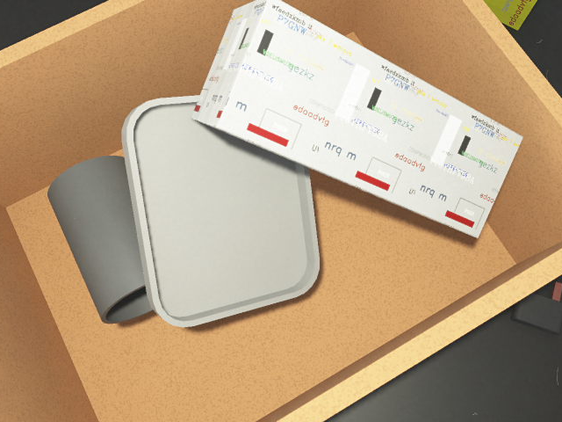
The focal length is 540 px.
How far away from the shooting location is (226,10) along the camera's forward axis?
42.1cm

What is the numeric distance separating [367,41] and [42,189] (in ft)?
1.117

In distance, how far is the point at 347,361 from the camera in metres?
0.457

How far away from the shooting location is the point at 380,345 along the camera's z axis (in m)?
0.460

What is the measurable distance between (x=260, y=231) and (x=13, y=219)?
10.24 inches

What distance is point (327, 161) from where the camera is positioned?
310mm

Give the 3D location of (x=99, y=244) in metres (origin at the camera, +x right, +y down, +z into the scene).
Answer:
(-0.119, 0.022, 0.359)

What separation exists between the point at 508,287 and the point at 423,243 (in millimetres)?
179

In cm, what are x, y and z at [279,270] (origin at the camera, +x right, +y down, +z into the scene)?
(-0.1, 4.3, 39.0)

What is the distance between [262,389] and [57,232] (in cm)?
23.2

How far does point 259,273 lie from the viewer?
0.382 m

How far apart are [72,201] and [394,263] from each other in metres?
0.271

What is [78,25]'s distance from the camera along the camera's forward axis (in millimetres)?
363

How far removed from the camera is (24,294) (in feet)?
1.446

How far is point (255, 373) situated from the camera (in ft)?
1.497

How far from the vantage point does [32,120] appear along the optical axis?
1.368 feet

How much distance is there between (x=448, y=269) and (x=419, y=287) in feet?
0.103

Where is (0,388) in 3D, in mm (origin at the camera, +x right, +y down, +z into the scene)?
(-170, 107, 332)
